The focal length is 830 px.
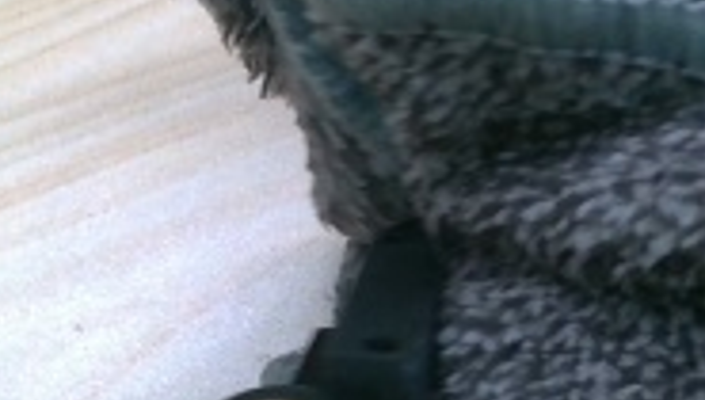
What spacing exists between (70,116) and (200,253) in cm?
3.6

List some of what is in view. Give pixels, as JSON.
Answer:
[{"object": "towel", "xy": [695, 344]}]

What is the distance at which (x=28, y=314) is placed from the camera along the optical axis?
139 millimetres

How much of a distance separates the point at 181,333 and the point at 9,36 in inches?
2.68

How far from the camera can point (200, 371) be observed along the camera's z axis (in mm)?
131

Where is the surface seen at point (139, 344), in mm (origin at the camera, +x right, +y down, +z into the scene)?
(-32, 22, 134)

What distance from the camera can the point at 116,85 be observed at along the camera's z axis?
0.157m

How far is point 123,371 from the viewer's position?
132 millimetres

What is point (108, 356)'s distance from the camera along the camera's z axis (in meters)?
0.134

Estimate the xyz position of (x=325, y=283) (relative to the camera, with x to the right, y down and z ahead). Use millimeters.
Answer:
(-4, 13, 134)

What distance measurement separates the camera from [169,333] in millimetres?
134

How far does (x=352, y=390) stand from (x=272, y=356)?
5.8 centimetres

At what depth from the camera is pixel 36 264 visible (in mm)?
143

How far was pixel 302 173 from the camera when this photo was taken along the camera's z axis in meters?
0.144
